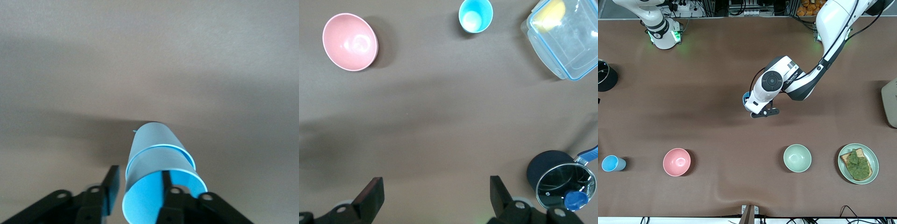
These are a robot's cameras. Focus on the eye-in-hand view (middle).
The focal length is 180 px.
Q: Is the single blue cup located at [475, 15] at a distance of less than 25 cm from the tips of the gripper fingers?
A: Nope.
